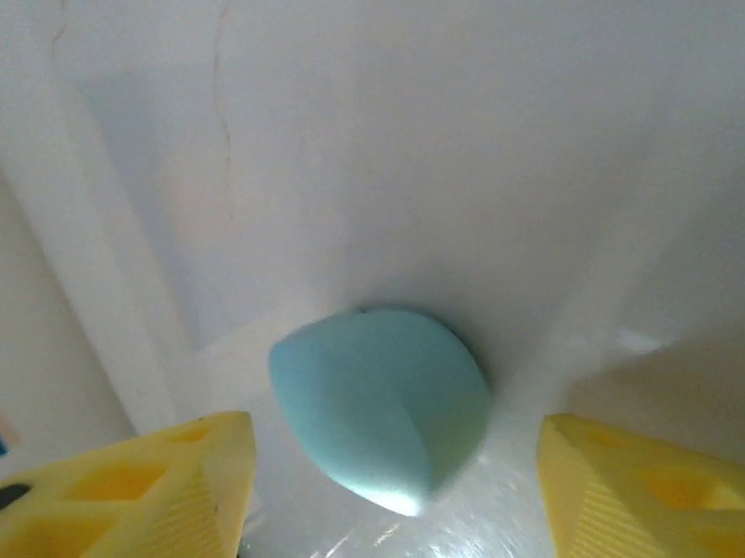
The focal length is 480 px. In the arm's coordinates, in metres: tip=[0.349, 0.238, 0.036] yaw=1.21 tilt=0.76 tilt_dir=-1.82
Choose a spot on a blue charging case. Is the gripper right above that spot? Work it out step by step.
Blue charging case: pixel (382, 393)
Spot straight below the gripper: (396, 436)
Offset right in the image ≈ -0.002 m
Offset up in the image ≈ 0.012 m
Image right, in the arm's axes = (cos(yaw), sin(yaw)) = (cos(1.21), sin(1.21)) = (0.353, 0.936)
Image up, in the arm's axes = (-sin(yaw), cos(yaw)) = (-0.936, 0.353)
Move = offset right * image right + offset up * image up = -0.002 * (0.353, 0.936) + 0.012 * (-0.936, 0.353) = (-0.012, 0.002) m
Goal = tip + move = (0.349, 0.238) + (-0.012, 0.002) = (0.337, 0.240) m
Length of the move = sqrt((-0.012)^2 + 0.002^2) = 0.012 m
Lined up (within 0.02 m)? 0.012 < 0.02, so yes
